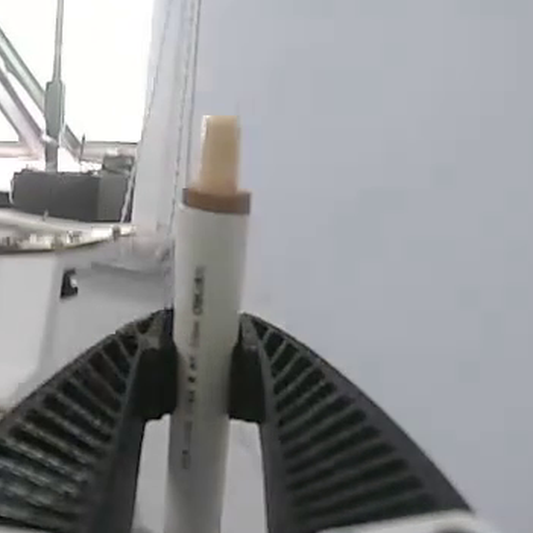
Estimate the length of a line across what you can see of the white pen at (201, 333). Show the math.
Physical size ≈ 1.1 cm
Edge pixels: (173, 332), (237, 336)
Apparent size = √((237 - 173)² + (336 - 332)²) = 64 px
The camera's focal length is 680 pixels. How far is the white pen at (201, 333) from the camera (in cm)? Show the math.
Distance = focal length · physical size / apparent size = 680 · 1.1 / 64 = 11.7 cm
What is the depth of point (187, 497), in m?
0.129
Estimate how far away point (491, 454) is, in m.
0.424
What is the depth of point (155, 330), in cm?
11.9
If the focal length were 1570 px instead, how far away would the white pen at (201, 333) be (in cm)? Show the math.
Distance = focal length · physical size / apparent size = 1570 · 1.1 / 64 = 27.0 cm
